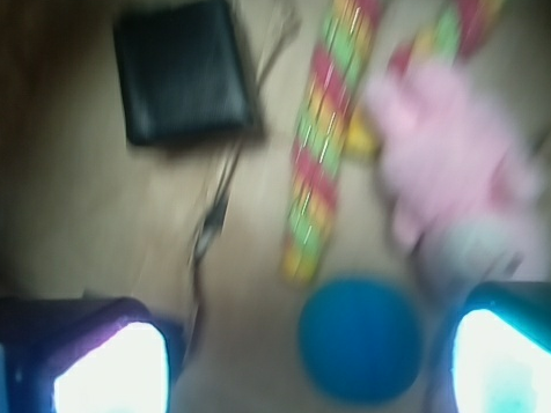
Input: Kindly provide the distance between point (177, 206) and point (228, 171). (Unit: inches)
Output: Somewhere around 0.9 inches.
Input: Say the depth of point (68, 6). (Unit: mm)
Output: 147 millimetres from the camera.
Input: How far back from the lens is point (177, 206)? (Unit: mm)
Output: About 145 millimetres from the camera.
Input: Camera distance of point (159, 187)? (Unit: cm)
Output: Roughly 14.6 centimetres.
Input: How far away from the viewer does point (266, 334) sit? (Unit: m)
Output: Roughly 0.142 metres from the viewpoint.
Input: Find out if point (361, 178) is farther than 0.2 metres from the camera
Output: No.
